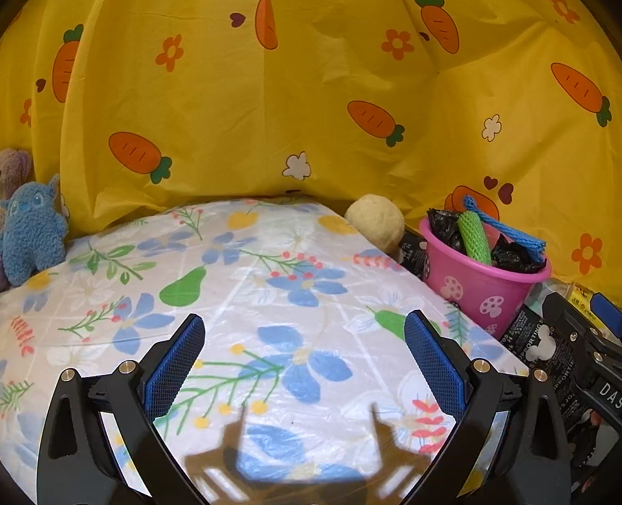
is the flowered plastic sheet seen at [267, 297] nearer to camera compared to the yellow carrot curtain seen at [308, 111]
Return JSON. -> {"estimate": true}
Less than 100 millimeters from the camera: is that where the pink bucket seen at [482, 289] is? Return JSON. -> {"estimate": false}
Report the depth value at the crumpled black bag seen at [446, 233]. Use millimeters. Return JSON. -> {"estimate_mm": 350}
